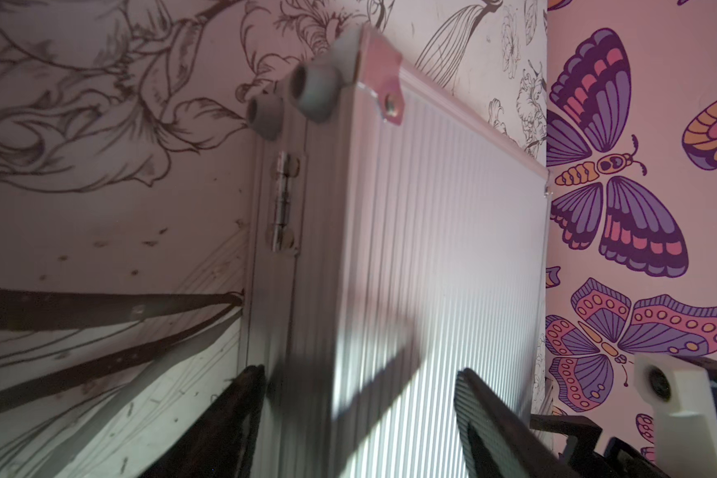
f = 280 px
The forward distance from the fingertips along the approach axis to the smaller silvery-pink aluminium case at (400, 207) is 16 millimetres.
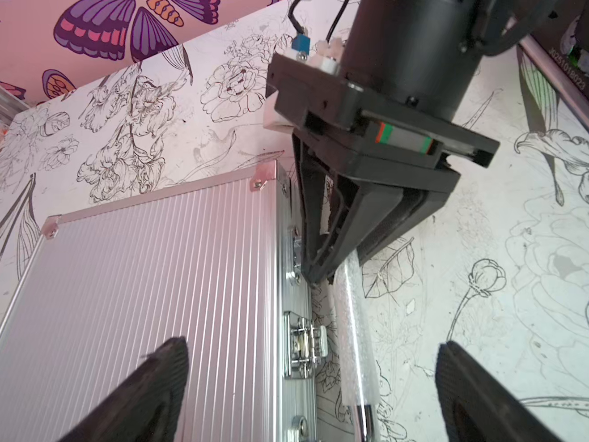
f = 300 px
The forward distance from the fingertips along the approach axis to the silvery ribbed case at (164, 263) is 84 millimetres.
